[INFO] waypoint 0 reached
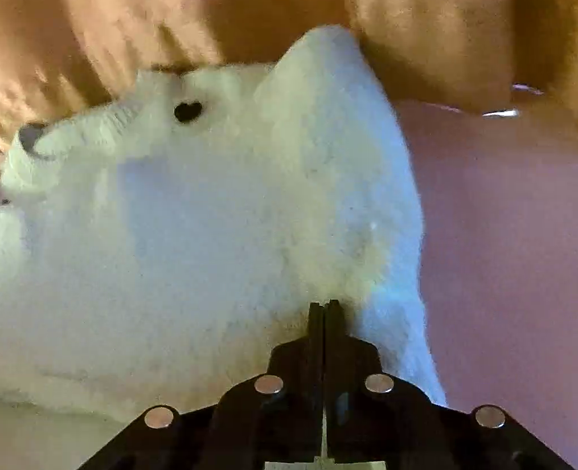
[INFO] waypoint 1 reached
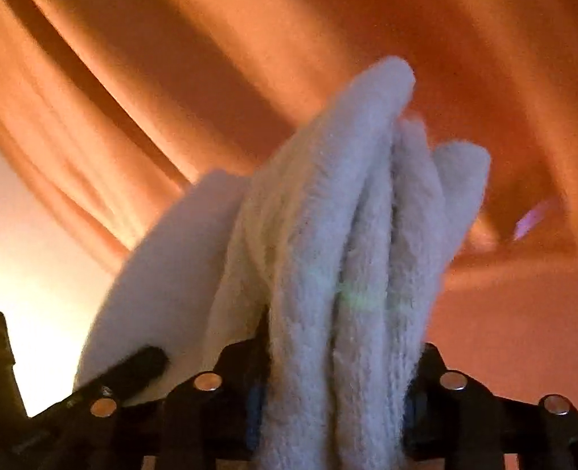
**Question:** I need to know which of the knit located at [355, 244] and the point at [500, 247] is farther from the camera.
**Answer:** The point at [500, 247]

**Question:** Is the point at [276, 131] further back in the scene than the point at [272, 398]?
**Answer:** Yes

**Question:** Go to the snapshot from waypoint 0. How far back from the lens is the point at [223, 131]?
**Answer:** 20.0 cm

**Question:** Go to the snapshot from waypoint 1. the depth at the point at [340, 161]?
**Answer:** 8.9 cm

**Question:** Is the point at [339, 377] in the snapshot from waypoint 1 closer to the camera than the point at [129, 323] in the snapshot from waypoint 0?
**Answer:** Yes

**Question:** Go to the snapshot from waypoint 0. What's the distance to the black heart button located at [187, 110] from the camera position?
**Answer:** 21.7 cm

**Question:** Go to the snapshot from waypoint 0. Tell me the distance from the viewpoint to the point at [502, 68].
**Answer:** 16.0 cm

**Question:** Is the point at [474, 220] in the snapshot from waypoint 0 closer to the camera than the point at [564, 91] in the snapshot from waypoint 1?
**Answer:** Yes

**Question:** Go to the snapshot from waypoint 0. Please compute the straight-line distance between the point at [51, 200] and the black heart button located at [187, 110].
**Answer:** 12.2 cm

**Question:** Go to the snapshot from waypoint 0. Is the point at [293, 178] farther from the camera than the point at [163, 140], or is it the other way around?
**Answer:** The point at [163, 140]

